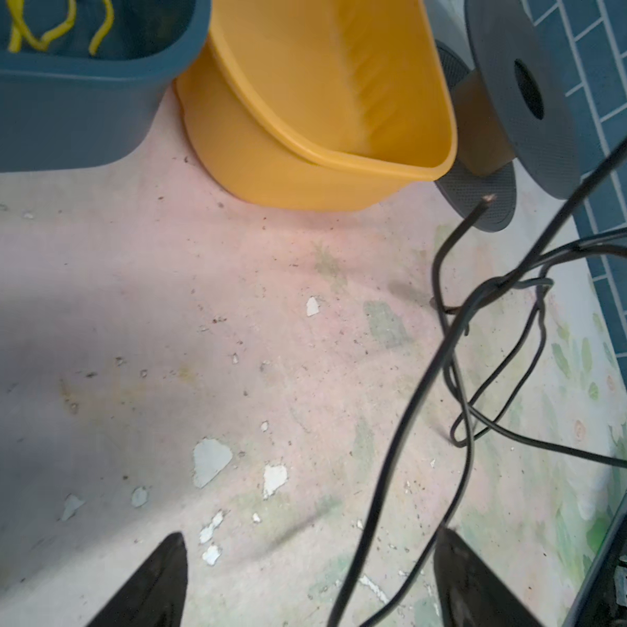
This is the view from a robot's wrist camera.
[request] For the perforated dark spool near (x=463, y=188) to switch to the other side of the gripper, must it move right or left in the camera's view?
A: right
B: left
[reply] B
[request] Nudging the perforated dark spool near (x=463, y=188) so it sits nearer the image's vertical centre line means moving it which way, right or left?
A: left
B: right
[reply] A
